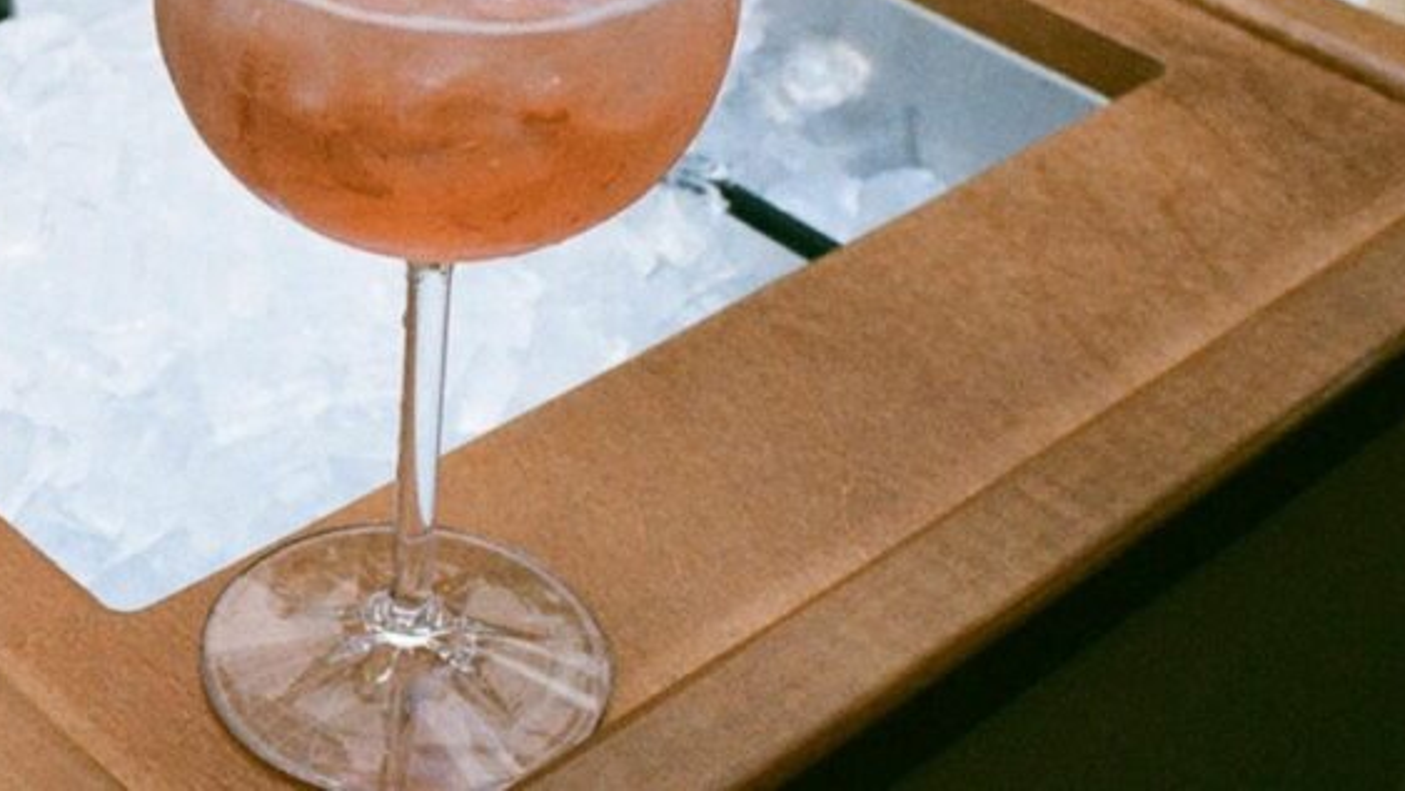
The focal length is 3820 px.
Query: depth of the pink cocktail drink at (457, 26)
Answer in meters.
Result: That's 0.676 meters.
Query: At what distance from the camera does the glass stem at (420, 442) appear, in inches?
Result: 27.9 inches.
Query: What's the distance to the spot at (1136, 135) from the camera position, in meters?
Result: The depth is 0.859 meters.
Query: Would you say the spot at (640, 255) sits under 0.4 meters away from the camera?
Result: No.
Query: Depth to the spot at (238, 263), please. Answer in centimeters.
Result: Depth: 88.4 centimeters.
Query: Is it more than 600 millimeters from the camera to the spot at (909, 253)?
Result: Yes.
